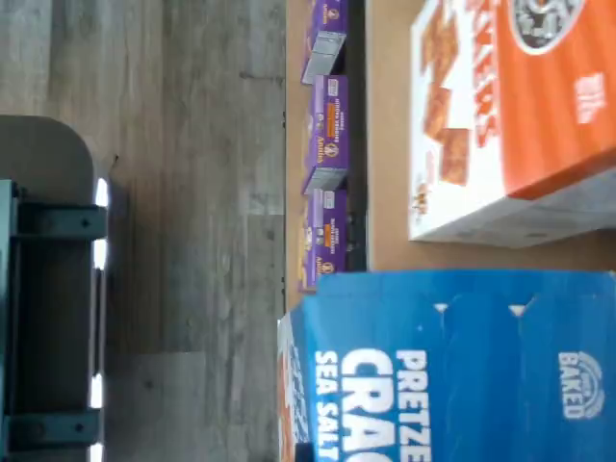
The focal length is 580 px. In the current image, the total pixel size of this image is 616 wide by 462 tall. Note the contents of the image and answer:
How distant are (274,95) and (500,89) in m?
0.928

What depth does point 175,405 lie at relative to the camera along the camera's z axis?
1.017 m

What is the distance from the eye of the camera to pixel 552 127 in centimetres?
19.2

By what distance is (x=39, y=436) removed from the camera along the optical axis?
0.647 metres

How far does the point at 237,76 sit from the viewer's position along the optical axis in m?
1.113

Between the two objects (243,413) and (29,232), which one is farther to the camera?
(243,413)

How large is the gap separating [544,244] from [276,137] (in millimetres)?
801

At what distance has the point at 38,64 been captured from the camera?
3.489 ft

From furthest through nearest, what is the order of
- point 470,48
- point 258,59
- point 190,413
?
1. point 258,59
2. point 190,413
3. point 470,48

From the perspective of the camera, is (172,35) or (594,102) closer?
(594,102)

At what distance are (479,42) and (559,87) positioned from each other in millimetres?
74

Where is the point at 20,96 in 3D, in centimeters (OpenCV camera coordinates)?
(-53.1, -26.0, 105.1)

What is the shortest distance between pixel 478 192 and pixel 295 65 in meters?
0.872

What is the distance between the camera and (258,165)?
109.6 centimetres

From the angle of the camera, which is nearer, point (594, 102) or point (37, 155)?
point (594, 102)

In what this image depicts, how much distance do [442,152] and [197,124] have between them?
2.824ft

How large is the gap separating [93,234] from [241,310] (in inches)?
16.10

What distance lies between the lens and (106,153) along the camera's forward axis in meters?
1.060

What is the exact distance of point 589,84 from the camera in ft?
0.563

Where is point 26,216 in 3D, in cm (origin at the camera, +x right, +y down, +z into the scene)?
(-33.7, -2.9, 67.9)

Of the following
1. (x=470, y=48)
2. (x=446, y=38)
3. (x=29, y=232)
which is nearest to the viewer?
(x=470, y=48)

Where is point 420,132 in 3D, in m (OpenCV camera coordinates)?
(0.061, -0.064, 0.339)

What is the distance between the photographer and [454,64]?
0.925 ft
